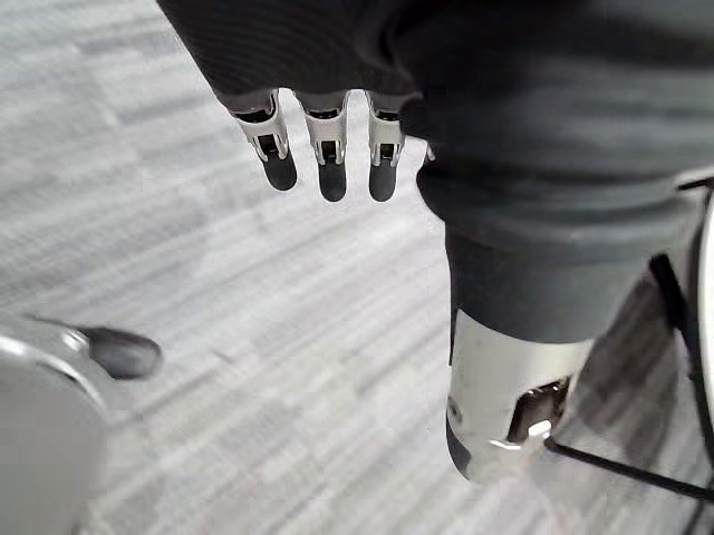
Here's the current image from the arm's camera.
> What's the camera's distance to pixel column 436, row 208? Roughly is fine.
Approximately 66 millimetres.
> What's the camera's distance to pixel column 349, row 516? Roughly is fine.
Approximately 591 millimetres.
> What's the camera's distance to pixel column 575, row 469? Roughly is fine.
Approximately 843 millimetres.
